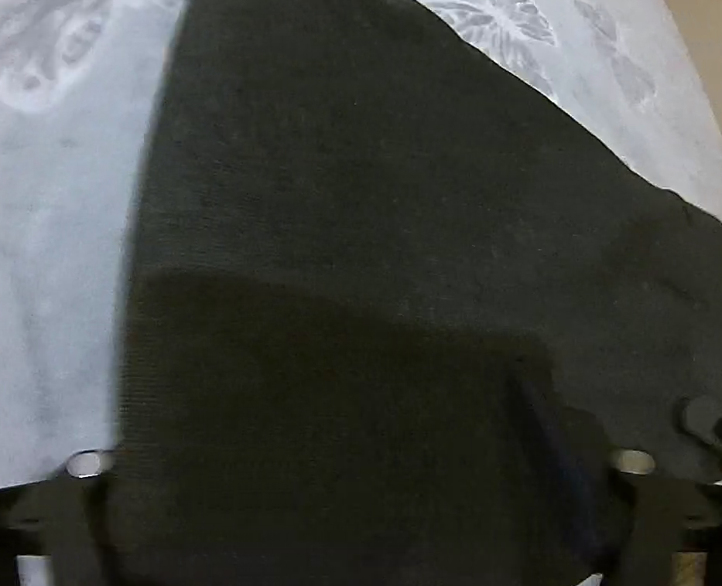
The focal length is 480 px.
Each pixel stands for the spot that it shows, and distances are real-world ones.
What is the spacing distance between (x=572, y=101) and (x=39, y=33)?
11.06 inches

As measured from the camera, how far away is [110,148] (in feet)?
0.364

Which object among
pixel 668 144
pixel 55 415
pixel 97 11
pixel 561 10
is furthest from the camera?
pixel 668 144

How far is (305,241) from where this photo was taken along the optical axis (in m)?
0.120

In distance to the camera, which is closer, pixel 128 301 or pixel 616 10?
pixel 128 301

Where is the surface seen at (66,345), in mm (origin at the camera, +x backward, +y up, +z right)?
(-97, -14, -69)

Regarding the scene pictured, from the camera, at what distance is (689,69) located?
582mm

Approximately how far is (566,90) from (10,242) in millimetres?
294

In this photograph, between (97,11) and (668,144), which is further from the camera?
(668,144)

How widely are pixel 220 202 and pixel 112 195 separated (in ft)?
0.099

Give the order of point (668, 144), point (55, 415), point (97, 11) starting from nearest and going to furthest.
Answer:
point (55, 415), point (97, 11), point (668, 144)

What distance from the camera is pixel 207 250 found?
10.8cm

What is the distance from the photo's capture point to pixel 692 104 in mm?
499

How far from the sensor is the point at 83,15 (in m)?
0.110

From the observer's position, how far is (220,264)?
108mm

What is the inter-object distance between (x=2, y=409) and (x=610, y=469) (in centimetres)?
12.8

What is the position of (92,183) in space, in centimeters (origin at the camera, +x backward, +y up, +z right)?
(-10.7, 2.7, -6.9)

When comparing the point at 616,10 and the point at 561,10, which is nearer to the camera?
the point at 561,10

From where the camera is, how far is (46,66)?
0.336 feet

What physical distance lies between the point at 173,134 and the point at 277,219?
0.119 feet

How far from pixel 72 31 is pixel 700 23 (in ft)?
7.608

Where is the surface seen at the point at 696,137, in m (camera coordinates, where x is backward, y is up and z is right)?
(-0.448, 0.176, 0.403)

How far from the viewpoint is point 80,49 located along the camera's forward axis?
10.9 centimetres
